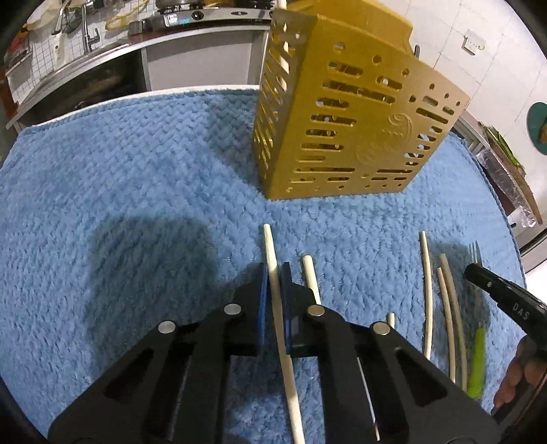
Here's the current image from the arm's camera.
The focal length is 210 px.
[INFO] the blue fluffy towel at (136, 178) ↔ point (258, 306) distance: 0.146 meters.
[INFO] the blue fluffy towel at (136, 178) distance from lens: 0.148 meters.
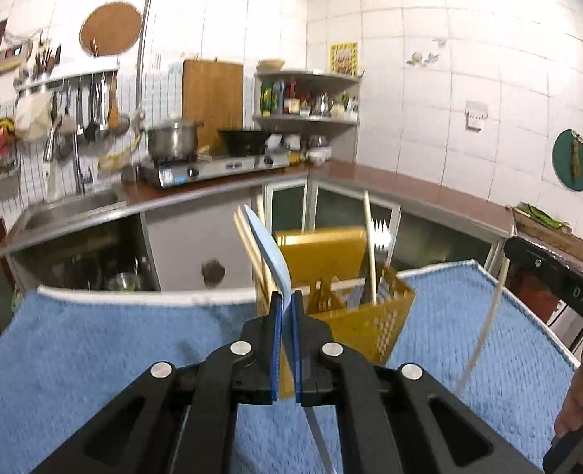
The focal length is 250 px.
[INFO] the pale blue spoon at (270, 251) ↔ point (420, 67) distance: 1.737 meters.
[INFO] the pale blue spoon at (270, 251) distance from lens: 0.118 meters.
